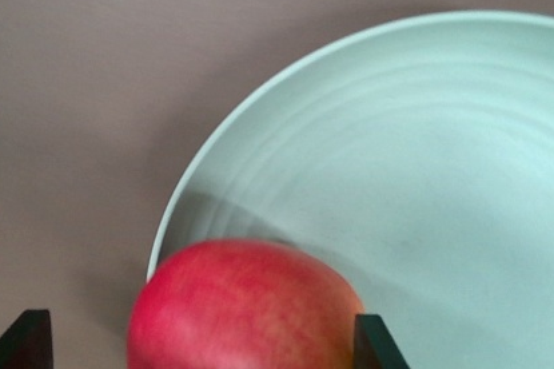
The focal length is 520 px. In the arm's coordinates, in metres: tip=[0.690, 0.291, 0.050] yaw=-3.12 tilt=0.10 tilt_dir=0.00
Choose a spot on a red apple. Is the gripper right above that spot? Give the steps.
Red apple: pixel (243, 349)
Where the gripper would land: (206, 325)
Error right in the image ≈ 0.013 m
Error up in the image ≈ 0.002 m
Image right, in the arm's axes = (cos(yaw), sin(yaw)) = (cos(-3.12), sin(-3.12)) = (-1.000, -0.022)
Image up, in the arm's axes = (-sin(yaw), cos(yaw)) = (0.022, -1.000)
Move = error right × image right + error up × image up = 0.013 × (-1.000, -0.022) + 0.002 × (0.022, -1.000) = (-0.013, -0.002) m
Goal = tip + move = (0.690, 0.291) + (-0.013, -0.002) = (0.677, 0.289) m
Length of the move = √((-0.013)² + (-0.002)²) = 0.013 m
Lined up (within 0.02 m)? 0.013 < 0.02, so yes
